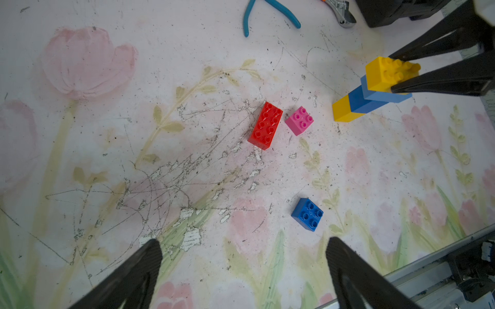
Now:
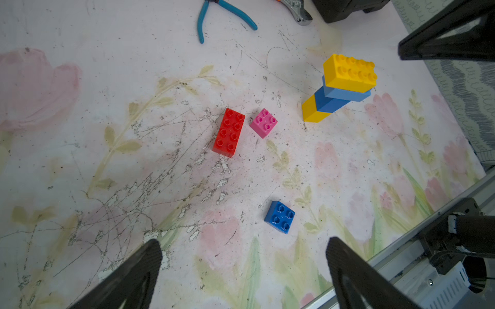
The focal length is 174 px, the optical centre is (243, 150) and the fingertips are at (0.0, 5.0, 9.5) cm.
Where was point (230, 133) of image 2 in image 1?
[268, 126]
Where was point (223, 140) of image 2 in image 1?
[261, 132]
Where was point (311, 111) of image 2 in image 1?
[345, 111]
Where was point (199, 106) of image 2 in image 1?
[239, 97]
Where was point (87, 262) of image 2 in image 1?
[131, 226]
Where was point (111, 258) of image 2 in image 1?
[151, 226]
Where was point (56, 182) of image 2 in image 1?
[110, 151]
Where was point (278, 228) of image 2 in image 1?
[305, 225]
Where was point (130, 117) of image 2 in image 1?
[176, 99]
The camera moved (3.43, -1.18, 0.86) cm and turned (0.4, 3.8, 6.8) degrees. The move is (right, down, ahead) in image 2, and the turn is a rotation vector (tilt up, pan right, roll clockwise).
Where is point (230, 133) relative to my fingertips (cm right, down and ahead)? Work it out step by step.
In image 1: (268, 126)
Lens distortion: small
With the camera's turn undone = (268, 126) rotated by (-0.4, -3.8, -6.8) degrees = (253, 125)
Parallax in x = 253 - 230 = 23 px
Pixels from centre = 253 - 243 = 10 px
Depth = (focal length × move right - pixels from centre × move ahead) / parallax = (174 × 3.43 - 10 × 0.86) / 23 = (596.82 - 8.6) / 23 = 588.22 / 23 = 25.6 cm
Right of the camera = (x - centre x) × depth / focal length = (230 - 243) × 25.6 / 174 = -1.9 cm
Down from the camera = (y - centre y) × depth / focal length = (133 - 150) × 25.6 / 174 = -2.5 cm
From the fingertips = (right, down, depth) - fingertips = (-1.9, -2.5, 25.6) - (0.0, 5.0, 9.5) = (-1.9, -7.5, 16.1) cm
Between the fingers? no
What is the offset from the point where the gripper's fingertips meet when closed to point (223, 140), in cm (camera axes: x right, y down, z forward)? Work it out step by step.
In image 1: (261, 132)
Lens distortion: small
With the camera's turn undone = (261, 132) rotated by (-0.4, -3.8, -6.8) degrees = (247, 132)
Parallax in x = 247 - 223 = 24 px
Pixels from centre = 247 - 243 = 4 px
Depth = (focal length × move right - pixels from centre × move ahead) / parallax = (174 × 3.43 - 4 × 0.86) / 24 = (596.82 - 3.44) / 24 = 593.38 / 24 = 24.7 cm
Right of the camera = (x - centre x) × depth / focal length = (223 - 243) × 24.7 / 174 = -2.8 cm
Down from the camera = (y - centre y) × depth / focal length = (140 - 150) × 24.7 / 174 = -1.4 cm
From the fingertips = (right, down, depth) - fingertips = (-2.8, -1.4, 24.7) - (0.0, 5.0, 9.5) = (-2.8, -6.4, 15.2) cm
Between the fingers? no
